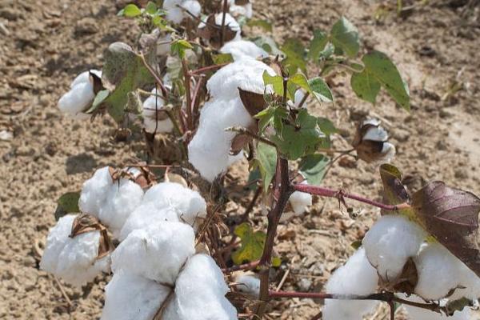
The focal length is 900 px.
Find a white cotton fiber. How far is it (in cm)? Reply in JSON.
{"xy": [156, 251], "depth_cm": 55.6}
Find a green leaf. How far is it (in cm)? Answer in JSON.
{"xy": [387, 77], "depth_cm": 79.8}
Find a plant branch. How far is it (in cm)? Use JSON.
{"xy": [346, 194], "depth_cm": 58.5}
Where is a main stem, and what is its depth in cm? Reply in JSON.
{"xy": [272, 229], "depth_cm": 61.8}
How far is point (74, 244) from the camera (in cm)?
67.1
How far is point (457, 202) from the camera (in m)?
0.563
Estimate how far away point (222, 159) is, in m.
0.603
